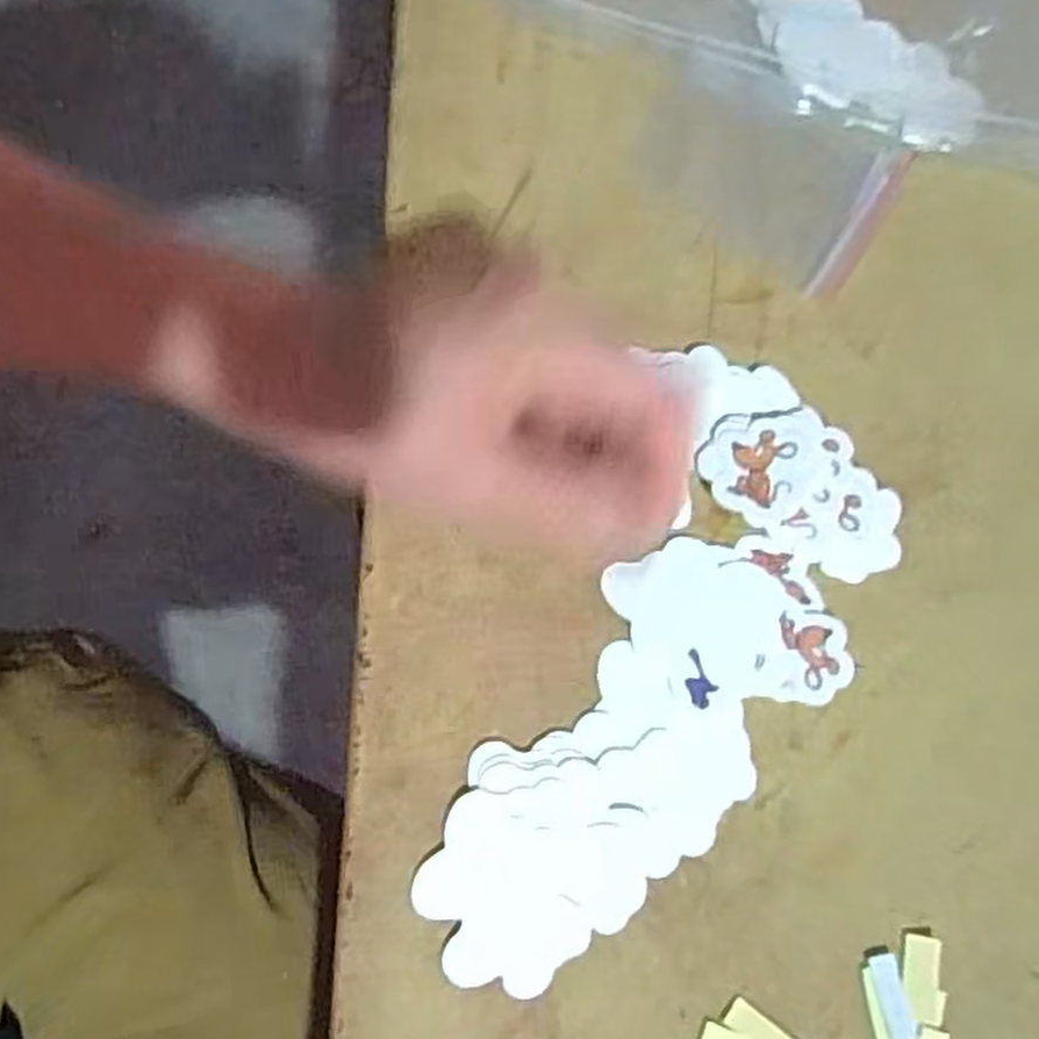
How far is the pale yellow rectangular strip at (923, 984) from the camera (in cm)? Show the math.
Endpoints: (920, 930), (927, 1025)
Physical size ~ 3.2 cm
Size in pixels = sqrt((927 - 920)**2 + (1025 - 930)**2) = 95 px
Focal length ~ 910 px
Distance from the camera = focal length * physical size / size in pixels = 910 * 3.2 / 95 = 30.7 cm
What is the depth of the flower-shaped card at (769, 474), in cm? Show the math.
Endpoints: (698, 459), (822, 459)
Physical size ~ 4.7 cm
Size in pixels = 822 - 698 = 124 px
Distance from the camera = focal length * physical size / size in pixels = 910 * 4.7 / 124 = 34.5 cm
